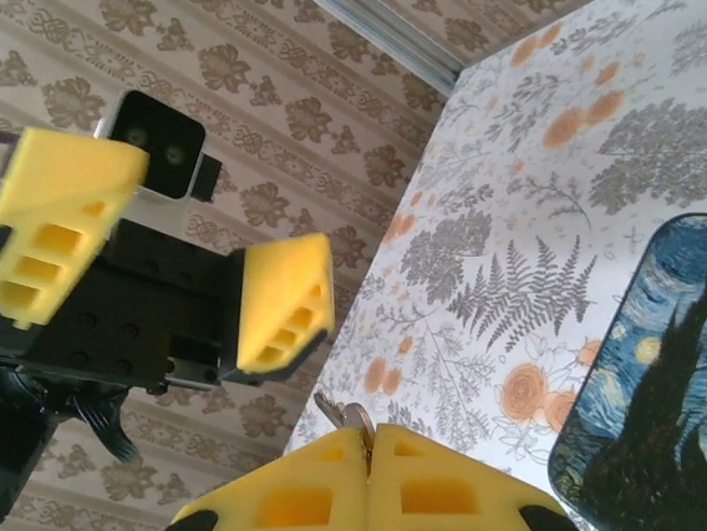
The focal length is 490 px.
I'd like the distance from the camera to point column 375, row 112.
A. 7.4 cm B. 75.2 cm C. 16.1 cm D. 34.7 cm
B.

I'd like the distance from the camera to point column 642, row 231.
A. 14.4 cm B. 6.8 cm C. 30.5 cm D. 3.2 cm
C.

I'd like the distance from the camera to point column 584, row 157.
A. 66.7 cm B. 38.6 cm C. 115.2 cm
B.

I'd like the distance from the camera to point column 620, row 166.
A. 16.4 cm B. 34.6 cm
B.

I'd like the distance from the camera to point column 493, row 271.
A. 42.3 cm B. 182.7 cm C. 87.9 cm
A.

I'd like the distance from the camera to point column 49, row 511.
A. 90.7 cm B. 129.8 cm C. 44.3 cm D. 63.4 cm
D.

